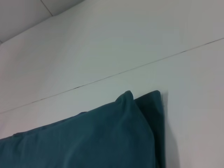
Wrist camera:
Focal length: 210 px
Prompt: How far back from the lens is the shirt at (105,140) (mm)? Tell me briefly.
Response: Measured from the camera, the shirt at (105,140) is 320 millimeters away.

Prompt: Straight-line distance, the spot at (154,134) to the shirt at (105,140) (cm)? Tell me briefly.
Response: The spot at (154,134) and the shirt at (105,140) sit about 7.5 centimeters from each other.

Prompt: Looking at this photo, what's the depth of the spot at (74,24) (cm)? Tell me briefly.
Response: Measured from the camera, the spot at (74,24) is 80.6 centimeters away.

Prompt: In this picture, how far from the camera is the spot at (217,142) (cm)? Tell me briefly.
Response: The range from the camera to the spot at (217,142) is 25.9 centimeters.

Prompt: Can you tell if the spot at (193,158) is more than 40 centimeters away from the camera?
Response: No.

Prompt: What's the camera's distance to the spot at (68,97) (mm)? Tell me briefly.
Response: The spot at (68,97) is at a depth of 496 millimeters.

